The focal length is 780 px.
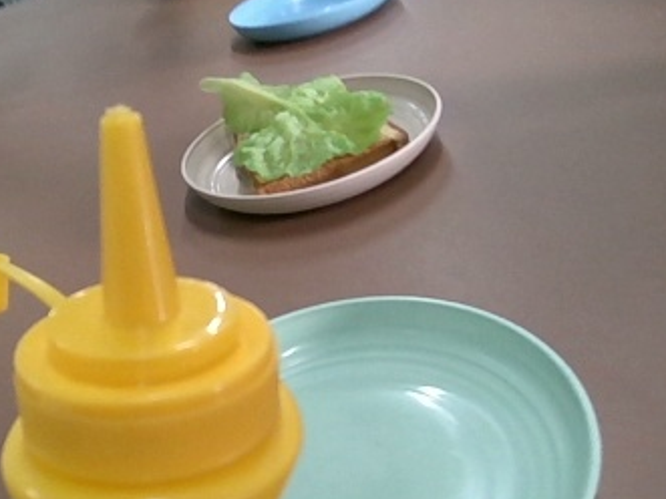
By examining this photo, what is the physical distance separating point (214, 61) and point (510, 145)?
0.449 metres

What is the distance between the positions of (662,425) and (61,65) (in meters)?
0.962

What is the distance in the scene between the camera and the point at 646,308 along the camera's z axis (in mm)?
387

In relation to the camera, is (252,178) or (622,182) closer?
(622,182)

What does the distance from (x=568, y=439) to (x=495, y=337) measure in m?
0.065

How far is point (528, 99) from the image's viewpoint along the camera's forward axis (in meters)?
0.616

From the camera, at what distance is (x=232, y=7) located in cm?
109.7

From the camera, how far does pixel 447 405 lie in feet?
1.141

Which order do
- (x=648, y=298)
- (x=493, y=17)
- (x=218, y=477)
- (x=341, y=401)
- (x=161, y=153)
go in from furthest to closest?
(x=493, y=17), (x=161, y=153), (x=648, y=298), (x=341, y=401), (x=218, y=477)

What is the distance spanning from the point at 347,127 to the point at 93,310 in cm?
46.7

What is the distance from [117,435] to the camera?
0.095m

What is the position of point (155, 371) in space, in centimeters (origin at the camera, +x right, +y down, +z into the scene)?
(-2.3, 1.6, 9.8)

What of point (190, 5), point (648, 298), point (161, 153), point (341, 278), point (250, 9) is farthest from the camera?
point (190, 5)

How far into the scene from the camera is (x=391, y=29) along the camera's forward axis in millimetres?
838

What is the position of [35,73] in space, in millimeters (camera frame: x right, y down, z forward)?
(-415, -245, 1069)

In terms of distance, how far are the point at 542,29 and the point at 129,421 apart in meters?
0.707

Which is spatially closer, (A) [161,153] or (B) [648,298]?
(B) [648,298]

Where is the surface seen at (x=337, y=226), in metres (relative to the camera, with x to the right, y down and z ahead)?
(0.001, -0.014, 0.521)

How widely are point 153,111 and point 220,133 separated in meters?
0.194

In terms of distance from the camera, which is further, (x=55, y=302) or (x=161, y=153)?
(x=161, y=153)

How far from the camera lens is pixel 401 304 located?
15.22 inches

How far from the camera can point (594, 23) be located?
718 millimetres

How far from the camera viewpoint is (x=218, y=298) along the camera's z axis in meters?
0.111
